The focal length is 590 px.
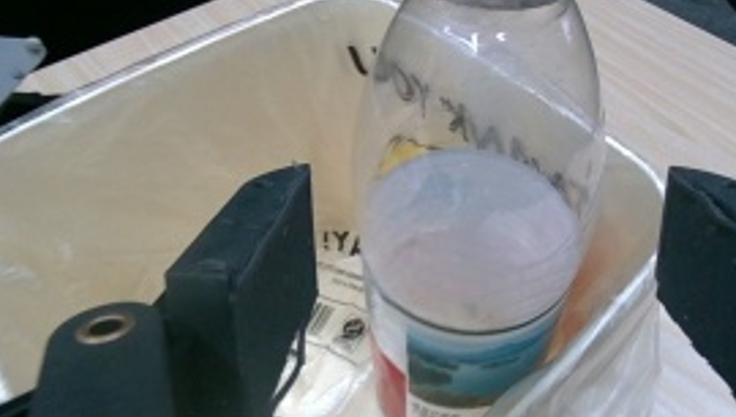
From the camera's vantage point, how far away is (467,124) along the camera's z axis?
12.0 centimetres

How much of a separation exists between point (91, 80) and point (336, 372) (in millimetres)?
287

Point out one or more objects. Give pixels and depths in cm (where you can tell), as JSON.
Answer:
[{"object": "thin plastic liner", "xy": [568, 412]}, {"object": "bottle", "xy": [483, 178], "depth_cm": 12.6}]

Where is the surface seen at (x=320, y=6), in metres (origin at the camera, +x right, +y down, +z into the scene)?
(-0.018, -0.077, 0.225)

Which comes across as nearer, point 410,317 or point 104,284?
point 410,317

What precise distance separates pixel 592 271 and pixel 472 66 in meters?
0.10

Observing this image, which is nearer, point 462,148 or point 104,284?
point 462,148

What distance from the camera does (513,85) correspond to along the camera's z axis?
113 millimetres

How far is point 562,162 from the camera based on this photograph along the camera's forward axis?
12.5 cm

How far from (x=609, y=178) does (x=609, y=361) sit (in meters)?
0.05

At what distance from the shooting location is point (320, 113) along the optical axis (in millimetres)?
255

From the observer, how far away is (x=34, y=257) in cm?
19.4

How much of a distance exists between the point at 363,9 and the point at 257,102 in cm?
5.5

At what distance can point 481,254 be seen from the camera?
136mm

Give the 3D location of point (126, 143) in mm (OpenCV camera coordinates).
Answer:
(-81, -23, 210)

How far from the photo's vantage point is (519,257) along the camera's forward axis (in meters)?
0.14

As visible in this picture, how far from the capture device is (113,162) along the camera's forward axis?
0.21 m
